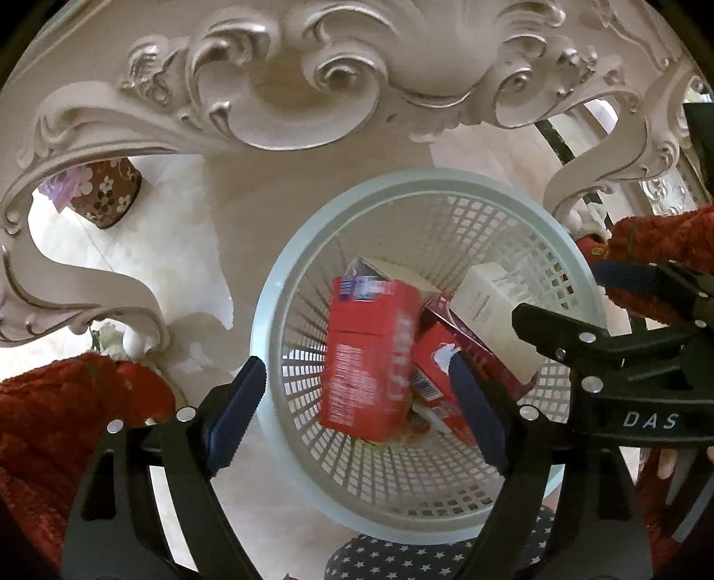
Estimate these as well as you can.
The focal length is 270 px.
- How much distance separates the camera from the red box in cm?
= 16.2
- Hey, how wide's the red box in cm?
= 6.0
